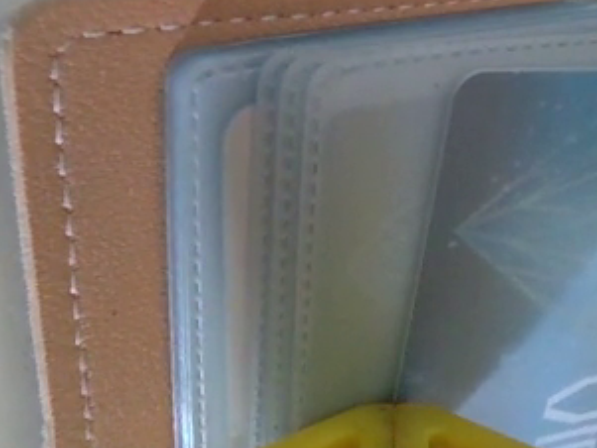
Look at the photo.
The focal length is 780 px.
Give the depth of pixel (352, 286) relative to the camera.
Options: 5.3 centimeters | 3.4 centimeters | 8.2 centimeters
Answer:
8.2 centimeters
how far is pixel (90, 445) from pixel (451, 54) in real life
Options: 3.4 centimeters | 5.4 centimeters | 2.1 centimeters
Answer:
5.4 centimeters
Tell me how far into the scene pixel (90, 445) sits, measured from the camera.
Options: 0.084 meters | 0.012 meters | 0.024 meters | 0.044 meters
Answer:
0.084 meters
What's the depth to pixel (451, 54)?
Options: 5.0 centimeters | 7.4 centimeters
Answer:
7.4 centimeters
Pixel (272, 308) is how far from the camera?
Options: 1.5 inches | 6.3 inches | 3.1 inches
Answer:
3.1 inches
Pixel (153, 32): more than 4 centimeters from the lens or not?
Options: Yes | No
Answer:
Yes
